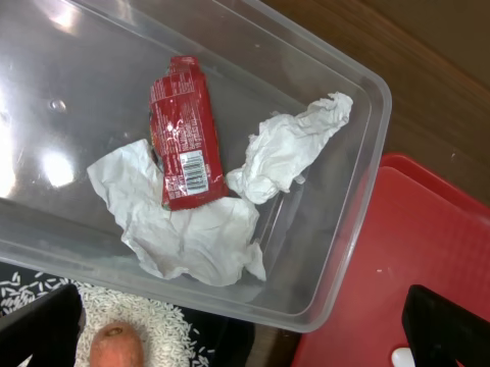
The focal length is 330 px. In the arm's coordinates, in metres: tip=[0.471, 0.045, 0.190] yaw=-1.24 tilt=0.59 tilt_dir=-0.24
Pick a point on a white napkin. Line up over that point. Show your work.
White napkin: at (185, 241)
Going straight down, the gripper lands at: (169, 236)
Gap right in the image ~ 0.013 m
Gap up in the image ~ -0.005 m
Image right, in the arm's axes = (cos(yaw), sin(yaw)) = (cos(-1.24), sin(-1.24)) = (0.325, -0.946)
Image up, in the arm's axes = (-sin(yaw), cos(yaw)) = (0.946, 0.325)
Move = gap right * image right + gap up * image up = 0.013 * (0.325, -0.946) + (-0.005) * (0.946, 0.325) = (-0.001, -0.014) m
Target = tip + move = (0.471, 0.045) + (-0.001, -0.014) = (0.470, 0.031) m
Distance to move = sqrt((-0.001)**2 + (-0.014)**2) = 0.014 m
Already lined up (within 0.02 m)? 0.014 < 0.02, so yes
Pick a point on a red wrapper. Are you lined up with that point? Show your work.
Red wrapper: at (182, 126)
Going straight down, the gripper lands at: (169, 236)
Gap right in the image ~ 0.008 m
Gap up in the image ~ 0.082 m
Image right, in the arm's axes = (cos(yaw), sin(yaw)) = (cos(-1.24), sin(-1.24)) = (0.325, -0.946)
Image up, in the arm's axes = (-sin(yaw), cos(yaw)) = (0.946, 0.325)
Move = gap right * image right + gap up * image up = 0.008 * (0.325, -0.946) + 0.082 * (0.946, 0.325) = (0.080, 0.019) m
Target = tip + move = (0.471, 0.045) + (0.080, 0.019) = (0.551, 0.064) m
Distance to move = sqrt(0.080**2 + 0.019**2) = 0.082 m
Lined up (within 0.02 m)? 0.082 >= 0.02, so no
